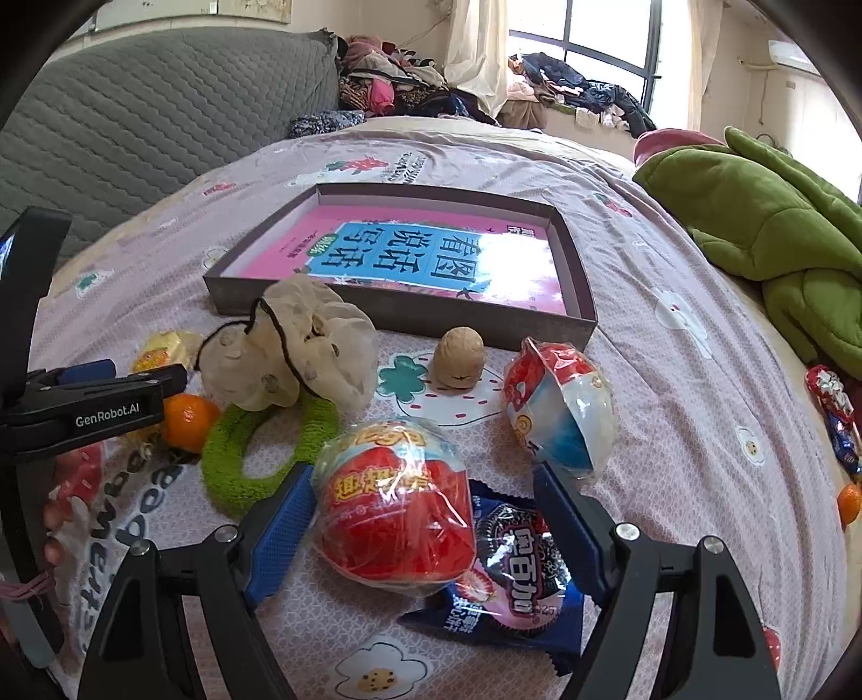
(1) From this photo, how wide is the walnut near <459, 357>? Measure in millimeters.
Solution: 28 mm
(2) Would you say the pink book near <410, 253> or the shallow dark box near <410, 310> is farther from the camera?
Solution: the pink book
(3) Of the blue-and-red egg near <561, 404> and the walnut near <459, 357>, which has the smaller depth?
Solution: the blue-and-red egg
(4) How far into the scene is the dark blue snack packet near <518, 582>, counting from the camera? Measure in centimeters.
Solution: 9.6 cm
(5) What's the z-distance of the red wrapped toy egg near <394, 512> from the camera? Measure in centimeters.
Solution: 8.3 cm
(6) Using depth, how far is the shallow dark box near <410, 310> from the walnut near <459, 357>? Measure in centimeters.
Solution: 5.5 cm
